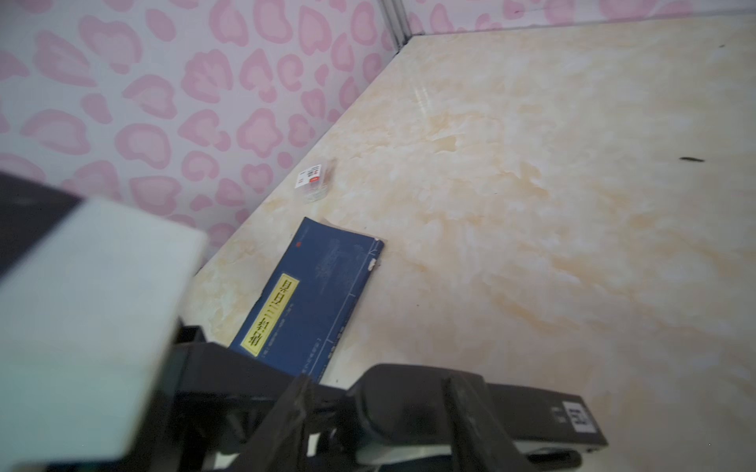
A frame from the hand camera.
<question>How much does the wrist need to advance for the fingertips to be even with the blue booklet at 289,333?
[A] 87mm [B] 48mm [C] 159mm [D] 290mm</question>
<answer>C</answer>
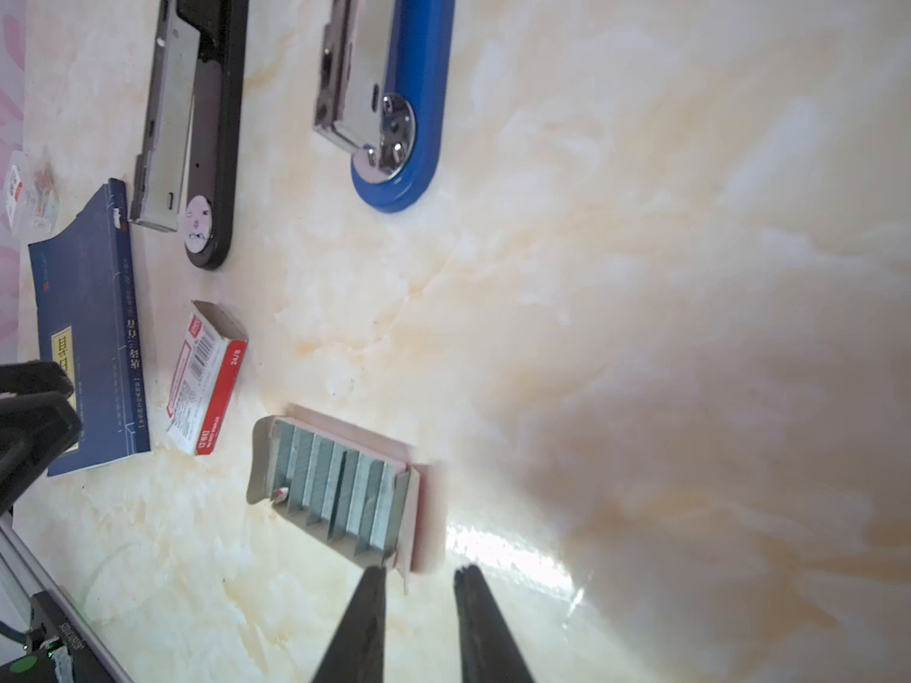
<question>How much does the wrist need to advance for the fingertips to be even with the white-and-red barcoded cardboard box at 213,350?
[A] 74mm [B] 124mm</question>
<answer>B</answer>
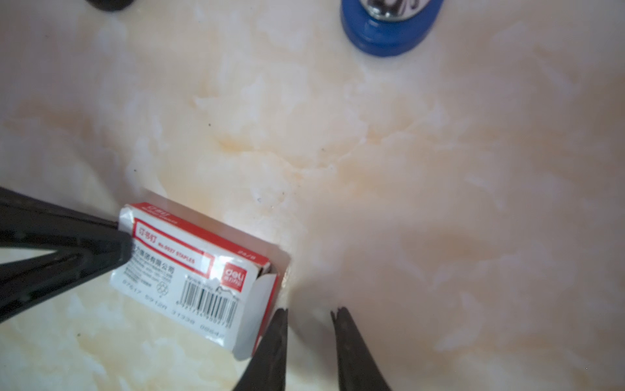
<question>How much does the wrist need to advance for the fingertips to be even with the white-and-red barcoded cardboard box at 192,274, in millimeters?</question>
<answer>10mm.</answer>
